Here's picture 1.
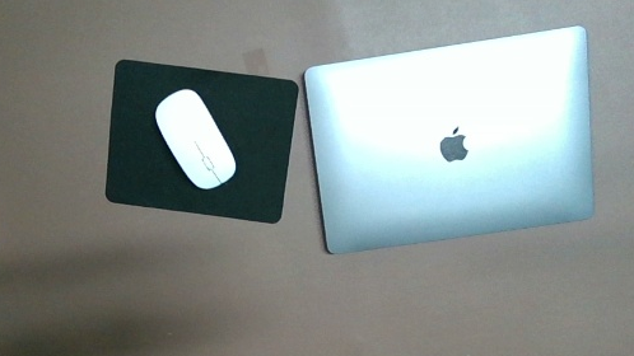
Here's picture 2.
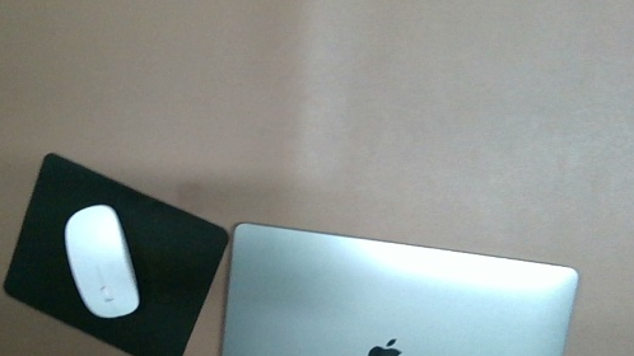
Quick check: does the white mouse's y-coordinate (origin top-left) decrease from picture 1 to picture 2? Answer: No.
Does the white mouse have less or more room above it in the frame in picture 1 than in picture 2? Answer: Less.
